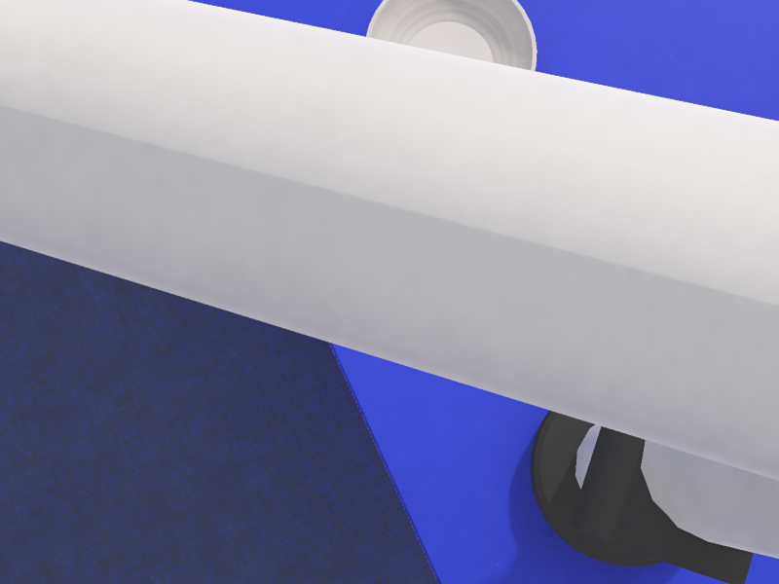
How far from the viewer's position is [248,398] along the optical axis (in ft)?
6.285

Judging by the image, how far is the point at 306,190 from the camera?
0.311 meters

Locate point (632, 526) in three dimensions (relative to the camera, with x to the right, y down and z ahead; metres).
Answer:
(0.134, 0.129, 0.723)

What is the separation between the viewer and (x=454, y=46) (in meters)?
1.006

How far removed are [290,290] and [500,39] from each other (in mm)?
712

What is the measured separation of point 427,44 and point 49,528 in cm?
115.0

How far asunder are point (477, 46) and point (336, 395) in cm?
98.3

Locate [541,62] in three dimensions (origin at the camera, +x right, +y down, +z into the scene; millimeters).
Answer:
(117, -176, 1009)

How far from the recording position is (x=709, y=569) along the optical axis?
0.717m

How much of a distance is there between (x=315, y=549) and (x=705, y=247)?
1.662 meters

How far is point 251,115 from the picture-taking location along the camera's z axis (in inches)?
12.57

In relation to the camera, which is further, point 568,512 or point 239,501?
point 239,501

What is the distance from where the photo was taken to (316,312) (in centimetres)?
32.5

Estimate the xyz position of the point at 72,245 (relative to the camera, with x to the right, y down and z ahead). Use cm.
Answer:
(-8.6, -1.3, 35.8)

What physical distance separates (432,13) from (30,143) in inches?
27.40

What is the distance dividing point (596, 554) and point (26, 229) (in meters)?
0.644

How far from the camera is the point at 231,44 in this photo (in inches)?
13.13

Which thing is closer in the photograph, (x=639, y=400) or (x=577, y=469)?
(x=639, y=400)

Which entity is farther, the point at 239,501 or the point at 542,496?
the point at 239,501

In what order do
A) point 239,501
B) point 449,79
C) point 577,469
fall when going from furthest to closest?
point 239,501
point 577,469
point 449,79

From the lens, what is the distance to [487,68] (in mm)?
322

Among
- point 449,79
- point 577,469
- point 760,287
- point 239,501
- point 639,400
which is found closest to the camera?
point 760,287

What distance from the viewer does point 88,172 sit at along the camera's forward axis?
0.338 m
